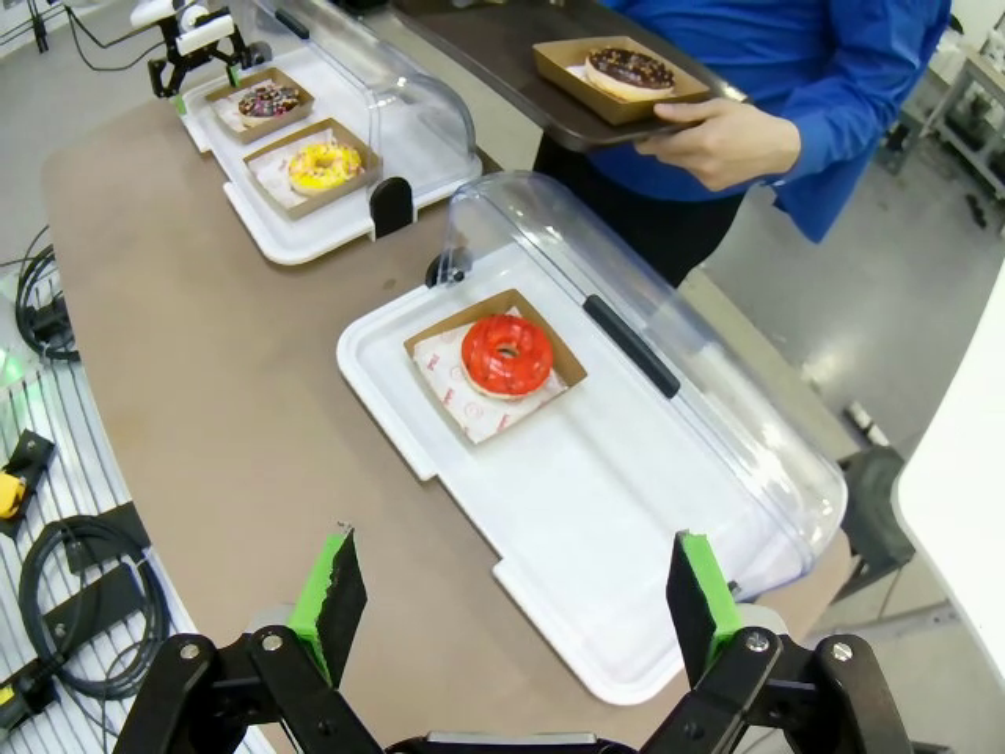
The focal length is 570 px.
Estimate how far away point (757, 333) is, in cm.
177.1
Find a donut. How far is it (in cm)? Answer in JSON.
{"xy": [507, 357], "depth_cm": 56.4}
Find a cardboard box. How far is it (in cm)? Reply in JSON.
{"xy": [553, 55], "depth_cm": 45.3}
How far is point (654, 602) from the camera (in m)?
0.493
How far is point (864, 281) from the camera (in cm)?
216.2
